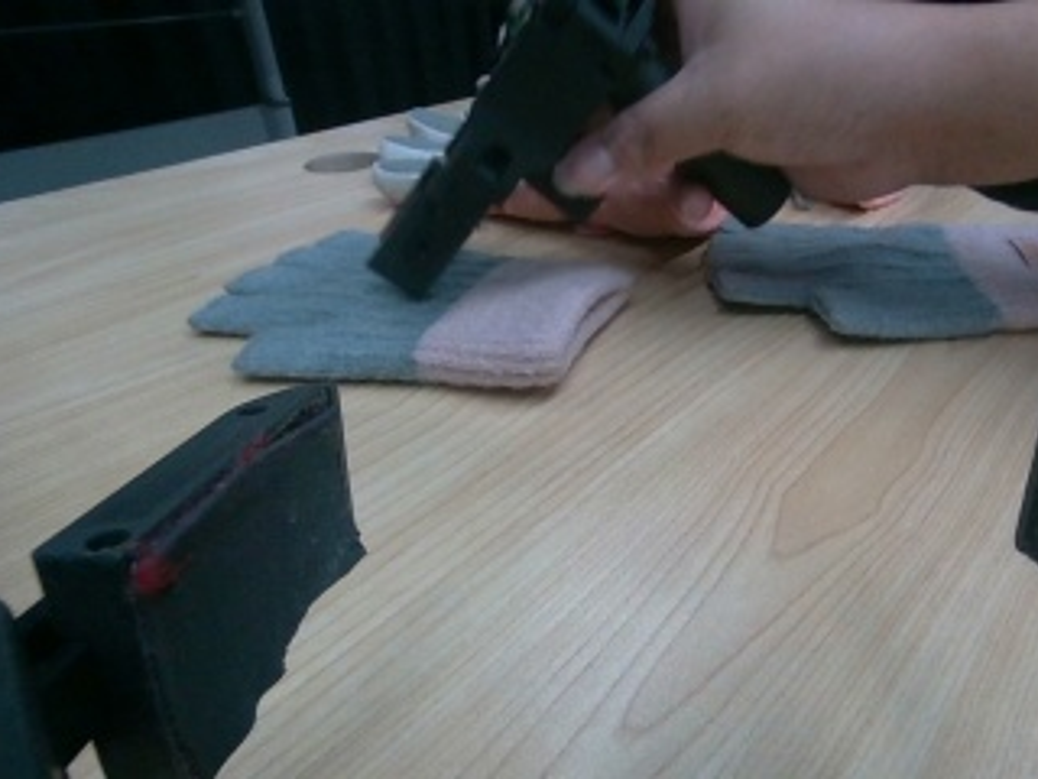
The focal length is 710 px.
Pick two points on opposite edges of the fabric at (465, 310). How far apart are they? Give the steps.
Real size ~ 15.7 cm
Edge pixels: (216, 301), (611, 316)
Apparent size = sqrt((611 - 216)**2 + (316 - 301)**2) = 395 px
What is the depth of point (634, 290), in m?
0.30
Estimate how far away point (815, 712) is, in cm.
14.0
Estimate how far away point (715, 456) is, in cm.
20.7
